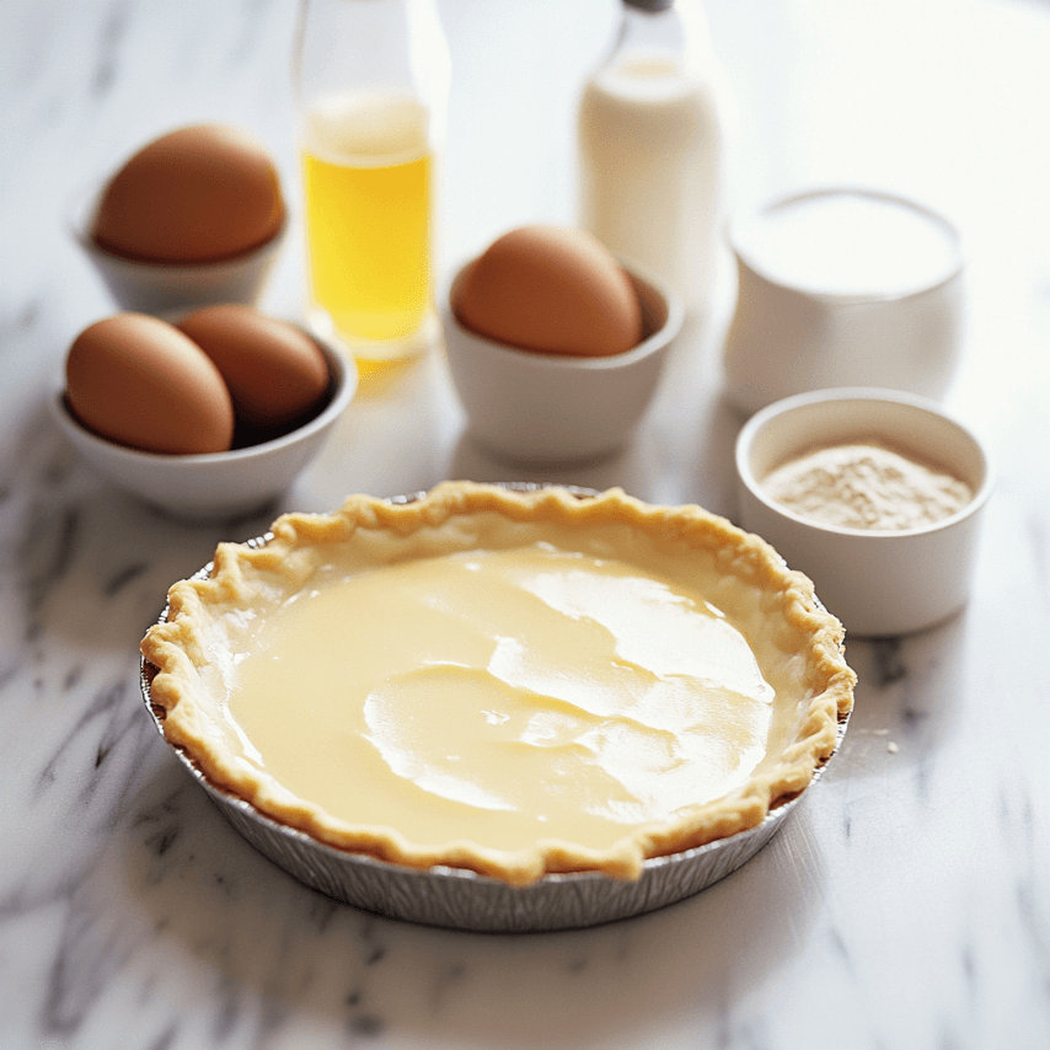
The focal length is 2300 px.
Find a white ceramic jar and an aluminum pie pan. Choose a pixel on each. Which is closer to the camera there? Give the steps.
White ceramic jar: at (844, 298), depth ≈ 89.9 cm
Aluminum pie pan: at (478, 889), depth ≈ 69.6 cm
Comparison: 69.6 < 89.9
Closer: aluminum pie pan
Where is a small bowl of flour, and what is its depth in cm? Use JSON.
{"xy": [867, 502], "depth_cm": 83.6}
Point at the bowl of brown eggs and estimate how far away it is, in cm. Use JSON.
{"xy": [201, 407], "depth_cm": 84.8}
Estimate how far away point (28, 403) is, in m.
0.962
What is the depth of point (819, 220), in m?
0.956
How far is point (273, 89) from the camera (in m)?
1.211
